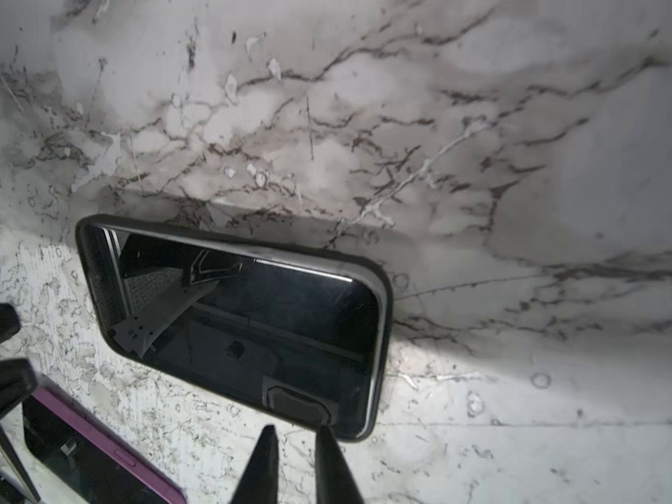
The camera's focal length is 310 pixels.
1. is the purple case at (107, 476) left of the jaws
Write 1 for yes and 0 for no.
1
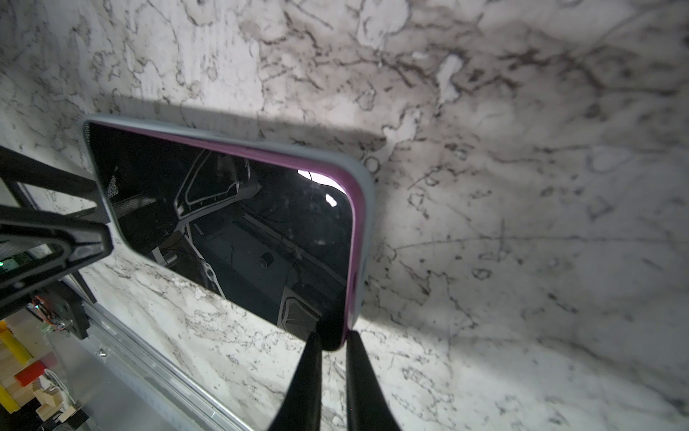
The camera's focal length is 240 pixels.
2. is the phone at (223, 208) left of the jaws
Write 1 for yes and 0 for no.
1
